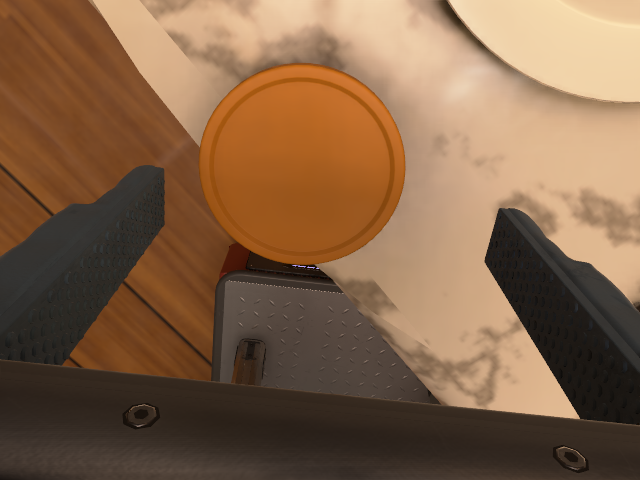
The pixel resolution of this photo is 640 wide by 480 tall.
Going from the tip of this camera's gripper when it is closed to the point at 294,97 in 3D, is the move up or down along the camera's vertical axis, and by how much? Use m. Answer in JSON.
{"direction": "up", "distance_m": 0.052}

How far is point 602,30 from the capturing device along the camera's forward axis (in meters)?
0.260

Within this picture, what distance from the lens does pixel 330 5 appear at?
27.1cm

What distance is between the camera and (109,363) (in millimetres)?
1291

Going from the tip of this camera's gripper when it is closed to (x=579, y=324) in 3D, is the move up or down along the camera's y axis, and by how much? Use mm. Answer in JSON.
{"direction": "down", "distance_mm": 31}

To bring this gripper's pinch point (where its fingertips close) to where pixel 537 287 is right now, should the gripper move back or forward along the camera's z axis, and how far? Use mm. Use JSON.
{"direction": "back", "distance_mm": 44}

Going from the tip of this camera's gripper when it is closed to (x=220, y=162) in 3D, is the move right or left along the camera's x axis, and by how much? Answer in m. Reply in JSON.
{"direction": "left", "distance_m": 0.049}

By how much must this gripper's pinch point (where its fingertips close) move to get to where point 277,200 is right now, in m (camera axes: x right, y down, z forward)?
(-0.024, -0.009, 0.040)

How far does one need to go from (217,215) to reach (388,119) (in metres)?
0.090

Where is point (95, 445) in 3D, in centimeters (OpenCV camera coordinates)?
(-2.8, 2.5, 6.5)

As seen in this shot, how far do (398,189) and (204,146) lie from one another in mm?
90

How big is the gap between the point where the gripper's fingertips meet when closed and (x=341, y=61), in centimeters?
11.4

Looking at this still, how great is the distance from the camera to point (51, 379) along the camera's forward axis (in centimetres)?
7.4

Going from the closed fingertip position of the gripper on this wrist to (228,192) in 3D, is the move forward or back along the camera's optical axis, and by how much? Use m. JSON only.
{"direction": "forward", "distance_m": 0.038}

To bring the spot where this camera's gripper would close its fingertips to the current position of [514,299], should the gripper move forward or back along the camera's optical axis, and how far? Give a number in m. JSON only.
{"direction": "back", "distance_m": 0.028}

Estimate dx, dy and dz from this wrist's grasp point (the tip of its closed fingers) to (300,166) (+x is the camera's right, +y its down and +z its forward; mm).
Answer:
(-13, -24, 33)

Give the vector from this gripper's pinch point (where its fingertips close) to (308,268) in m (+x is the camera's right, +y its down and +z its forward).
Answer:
(-0.026, 0.064, 0.807)

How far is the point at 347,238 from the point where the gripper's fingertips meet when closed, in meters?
0.049

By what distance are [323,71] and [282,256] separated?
0.089 meters

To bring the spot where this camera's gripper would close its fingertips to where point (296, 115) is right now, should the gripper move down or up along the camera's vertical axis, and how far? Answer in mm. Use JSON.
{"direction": "up", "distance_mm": 45}
